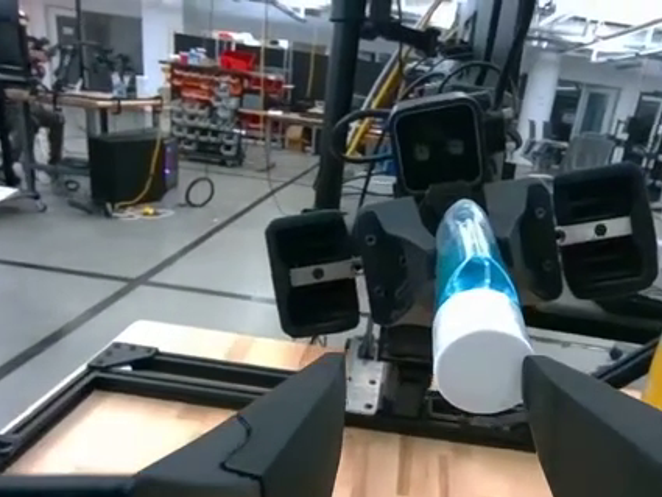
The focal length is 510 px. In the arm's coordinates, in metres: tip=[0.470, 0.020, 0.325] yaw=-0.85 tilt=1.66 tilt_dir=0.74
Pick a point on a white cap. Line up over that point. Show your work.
White cap: at (482, 343)
Going straight down, the gripper lands at: (437, 373)
Error right in the picture ≈ 0.008 m
Error up in the picture ≈ 0.002 m
Picture right, in the arm's axes = (cos(yaw), sin(yaw)) = (cos(-0.85), sin(-0.85)) = (0.660, -0.751)
Picture up, in the arm's axes = (-sin(yaw), cos(yaw)) = (0.751, 0.660)
Move = error right · picture right + error up · picture up = 0.008 · (0.660, -0.751) + 0.002 · (0.751, 0.660) = (0.007, -0.005) m
New position = tip + move = (0.470, 0.020) + (0.007, -0.005) = (0.477, 0.015) m
Distance to move = √(0.007² + (-0.005)²) = 0.009 m
Already lined up (within 0.02 m)? 0.009 < 0.02, so yes
